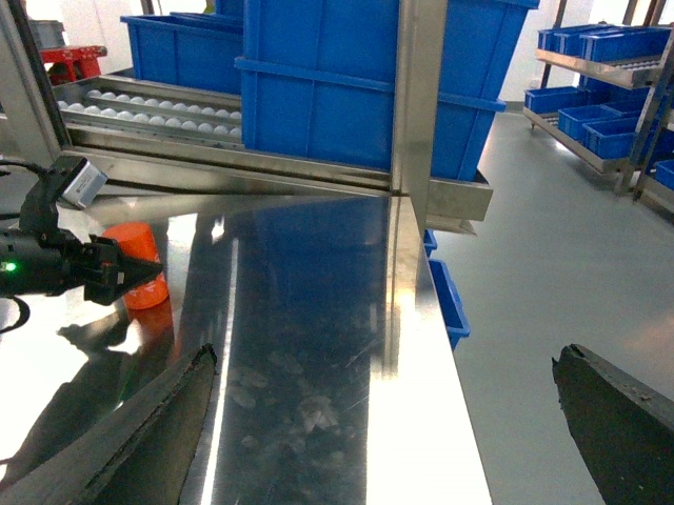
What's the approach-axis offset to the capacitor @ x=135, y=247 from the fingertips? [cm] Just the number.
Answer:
28.2
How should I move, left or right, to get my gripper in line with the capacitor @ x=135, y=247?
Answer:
left
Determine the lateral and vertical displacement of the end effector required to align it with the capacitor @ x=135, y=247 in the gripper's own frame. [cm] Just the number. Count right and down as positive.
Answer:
[-21.7, 12.4]
